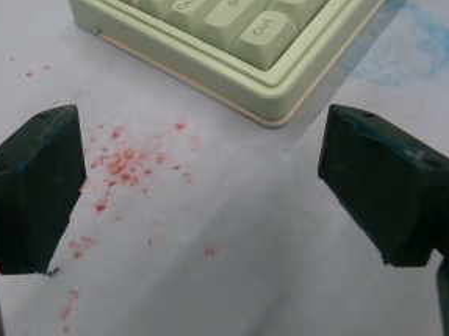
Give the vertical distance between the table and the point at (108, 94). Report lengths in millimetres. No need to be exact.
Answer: Its height is 0 mm.
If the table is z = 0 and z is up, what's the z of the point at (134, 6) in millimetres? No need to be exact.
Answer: Its height is 26 mm.
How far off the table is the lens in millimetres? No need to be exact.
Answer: It's 126 mm up.
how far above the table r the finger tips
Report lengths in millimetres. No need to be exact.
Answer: The tips are 36 mm up.
